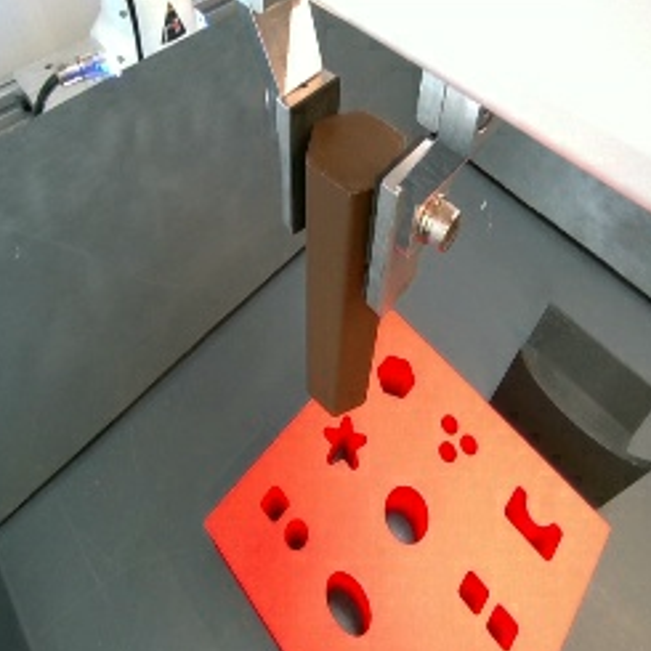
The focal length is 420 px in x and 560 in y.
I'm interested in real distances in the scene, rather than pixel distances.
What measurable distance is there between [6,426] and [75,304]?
9.5 centimetres

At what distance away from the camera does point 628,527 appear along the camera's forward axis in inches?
15.01

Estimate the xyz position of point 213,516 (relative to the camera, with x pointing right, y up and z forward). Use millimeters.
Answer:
(-87, -112, 321)

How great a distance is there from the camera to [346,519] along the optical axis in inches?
12.78

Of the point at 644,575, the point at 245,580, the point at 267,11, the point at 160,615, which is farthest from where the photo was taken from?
the point at 644,575

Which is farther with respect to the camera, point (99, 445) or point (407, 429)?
point (99, 445)

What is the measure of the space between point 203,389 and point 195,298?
0.238ft

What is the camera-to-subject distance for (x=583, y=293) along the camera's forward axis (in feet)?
1.659

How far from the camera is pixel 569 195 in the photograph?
0.531 meters

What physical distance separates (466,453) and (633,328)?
27.2 centimetres

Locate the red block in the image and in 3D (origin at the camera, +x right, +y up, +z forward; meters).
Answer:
(426, 532), at (0.079, -0.121, 0.323)

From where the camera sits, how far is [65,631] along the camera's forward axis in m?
0.323

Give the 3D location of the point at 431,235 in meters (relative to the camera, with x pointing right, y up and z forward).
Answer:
(0.029, 0.018, 0.114)

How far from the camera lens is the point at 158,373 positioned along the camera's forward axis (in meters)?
0.421

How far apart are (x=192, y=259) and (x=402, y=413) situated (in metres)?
0.244

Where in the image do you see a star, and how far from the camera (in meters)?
(341, 442), 0.378 meters

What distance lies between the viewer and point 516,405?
1.332ft

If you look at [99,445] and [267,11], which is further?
[99,445]

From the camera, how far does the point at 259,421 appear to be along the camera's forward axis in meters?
0.413

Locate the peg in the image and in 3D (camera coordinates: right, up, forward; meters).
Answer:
(341, 267), at (0.005, 0.014, 0.138)
